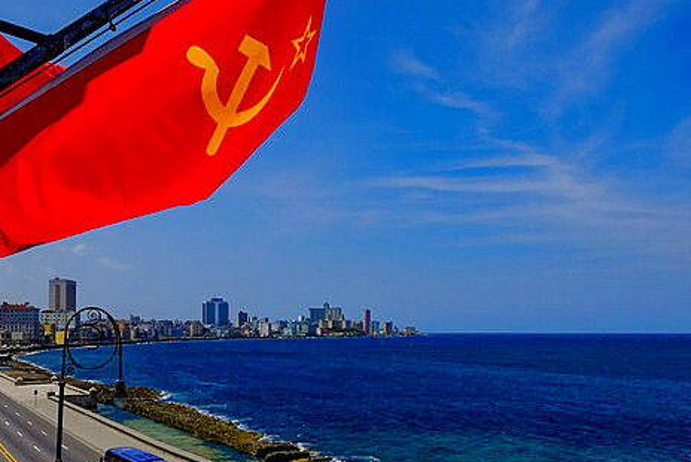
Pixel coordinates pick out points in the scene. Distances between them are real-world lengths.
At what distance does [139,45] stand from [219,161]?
1351 millimetres

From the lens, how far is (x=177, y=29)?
685 cm

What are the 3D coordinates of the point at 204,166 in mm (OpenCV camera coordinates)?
(-1499, -647, 6926)

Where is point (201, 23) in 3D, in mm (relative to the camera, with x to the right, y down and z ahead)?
(-1496, -2068, 6949)

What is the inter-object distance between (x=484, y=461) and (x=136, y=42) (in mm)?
55365

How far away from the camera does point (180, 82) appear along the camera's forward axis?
6.80 metres

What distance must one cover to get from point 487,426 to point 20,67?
75.0 m

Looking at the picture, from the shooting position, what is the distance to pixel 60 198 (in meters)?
6.48

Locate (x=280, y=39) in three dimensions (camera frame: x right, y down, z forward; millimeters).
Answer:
(-737, -2017, 7408)

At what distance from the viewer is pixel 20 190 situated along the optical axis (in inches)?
253

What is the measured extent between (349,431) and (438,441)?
35.1ft

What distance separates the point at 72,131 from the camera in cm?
652

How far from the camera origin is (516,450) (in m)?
60.3

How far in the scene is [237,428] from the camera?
67.7 metres

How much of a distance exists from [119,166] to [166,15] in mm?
1572

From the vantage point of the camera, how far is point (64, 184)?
21.3ft

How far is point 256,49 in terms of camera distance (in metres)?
7.24

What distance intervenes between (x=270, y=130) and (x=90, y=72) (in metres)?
1.93
